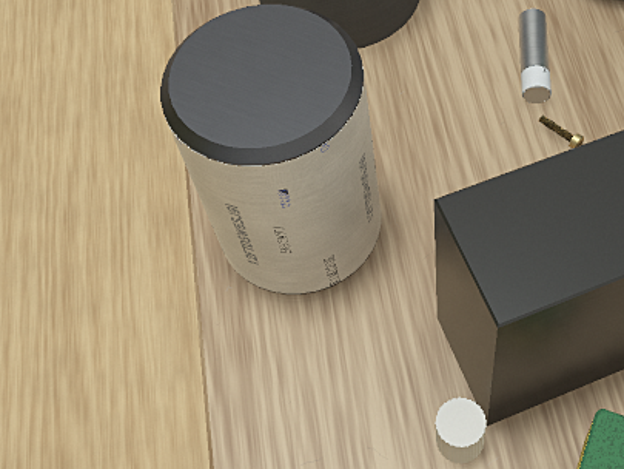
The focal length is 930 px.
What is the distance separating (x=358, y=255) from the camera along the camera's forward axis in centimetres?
40.3

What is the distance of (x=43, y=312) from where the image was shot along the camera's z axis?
1.163 m

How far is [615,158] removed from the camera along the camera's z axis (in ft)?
1.028

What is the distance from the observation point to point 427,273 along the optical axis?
41.1 cm

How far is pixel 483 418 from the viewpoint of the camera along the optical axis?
35.4 cm

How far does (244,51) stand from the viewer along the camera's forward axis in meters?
0.343

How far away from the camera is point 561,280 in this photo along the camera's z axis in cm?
29.4

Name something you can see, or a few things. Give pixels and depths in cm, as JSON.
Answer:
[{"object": "cap", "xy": [459, 429], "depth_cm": 35.3}]

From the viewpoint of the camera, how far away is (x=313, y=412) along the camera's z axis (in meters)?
0.387
